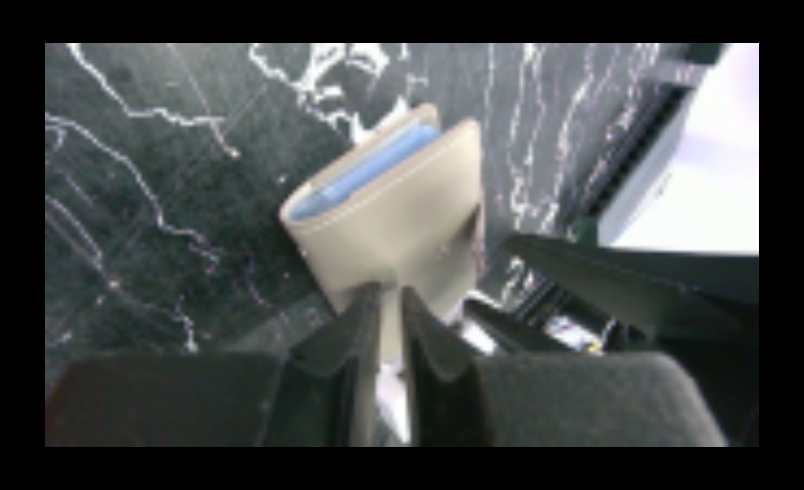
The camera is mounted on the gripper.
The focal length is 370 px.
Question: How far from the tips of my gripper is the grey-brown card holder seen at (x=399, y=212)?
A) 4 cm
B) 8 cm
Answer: A

